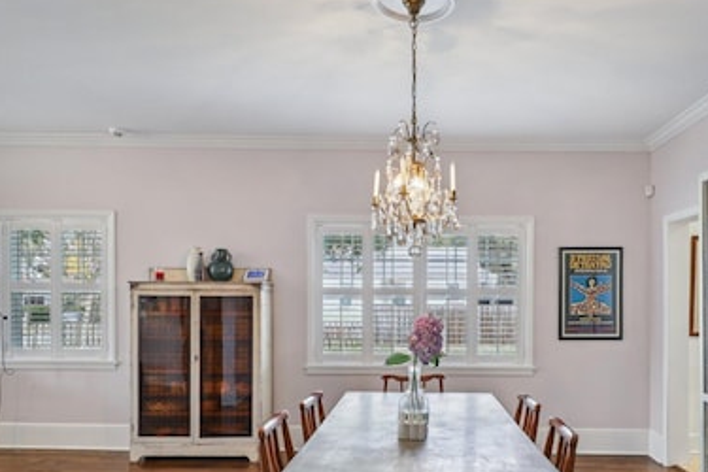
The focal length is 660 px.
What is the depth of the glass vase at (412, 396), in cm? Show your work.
Endpoints: (415, 358), (415, 442)
True span ~ 37.0 cm
Apparent span = 442 - 358 = 84 px
Depth = focal length * true span / apparent span = 660 * 37.0 / 84 = 290.7 cm
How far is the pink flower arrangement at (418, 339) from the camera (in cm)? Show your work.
Endpoints: (386, 357), (442, 357)
True span ~ 24.6 cm
Apparent span = 442 - 386 = 56 px
Depth = focal length * true span / apparent span = 660 * 24.6 / 56 = 289.9 cm
